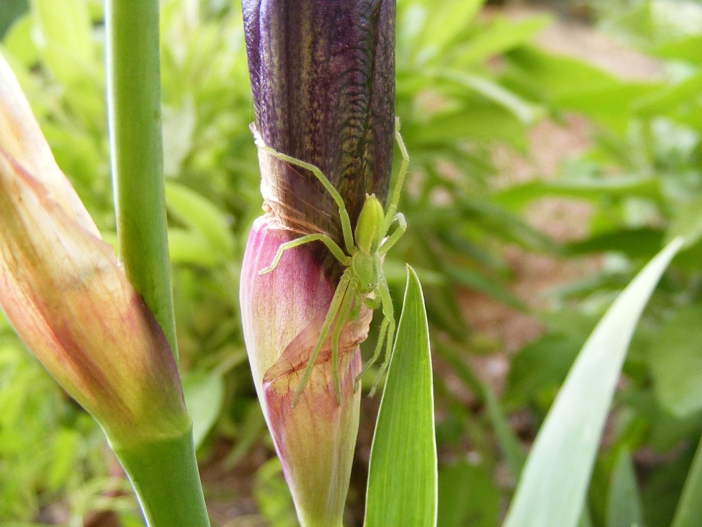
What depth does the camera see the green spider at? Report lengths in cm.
12.4
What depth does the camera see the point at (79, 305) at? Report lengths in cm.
11.1
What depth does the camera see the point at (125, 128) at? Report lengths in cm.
11.2
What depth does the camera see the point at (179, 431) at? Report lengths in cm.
11.7
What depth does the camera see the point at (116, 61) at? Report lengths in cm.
11.1
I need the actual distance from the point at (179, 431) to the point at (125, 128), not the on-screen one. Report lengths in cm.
3.7
